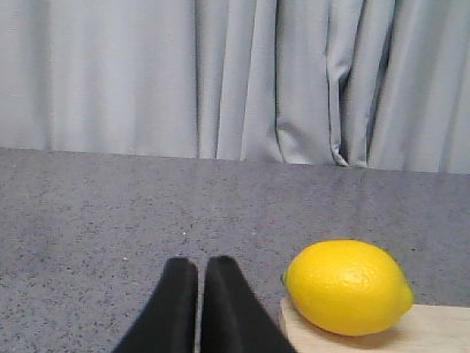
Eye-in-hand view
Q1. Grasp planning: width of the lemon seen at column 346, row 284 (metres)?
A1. 0.077 meters.

